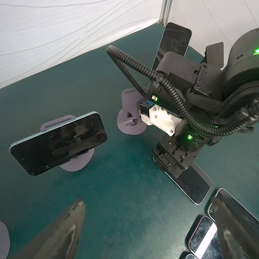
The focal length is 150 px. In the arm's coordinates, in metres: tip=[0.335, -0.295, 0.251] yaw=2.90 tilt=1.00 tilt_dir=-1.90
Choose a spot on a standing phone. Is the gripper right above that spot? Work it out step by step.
Standing phone: pixel (58, 143)
Going straight down, the gripper lands at: (130, 213)
Gap right in the picture ≈ -0.138 m
Gap up in the picture ≈ 0.100 m
Picture right, in the arm's axes = (cos(yaw), sin(yaw)) = (cos(2.90), sin(2.90)) = (-0.971, 0.239)
Picture up, in the arm's axes = (-sin(yaw), cos(yaw)) = (-0.239, -0.971)
Move = gap right * picture right + gap up * picture up = -0.138 * (-0.971, 0.239) + 0.100 * (-0.239, -0.971) = (0.110, -0.130) m
Target = tip + move = (0.335, -0.295) + (0.110, -0.130) = (0.445, -0.425) m
Distance to move = sqrt(0.110^2 + (-0.130)^2) = 0.170 m
Lined up (within 0.02 m)? 0.170 >= 0.02, so no
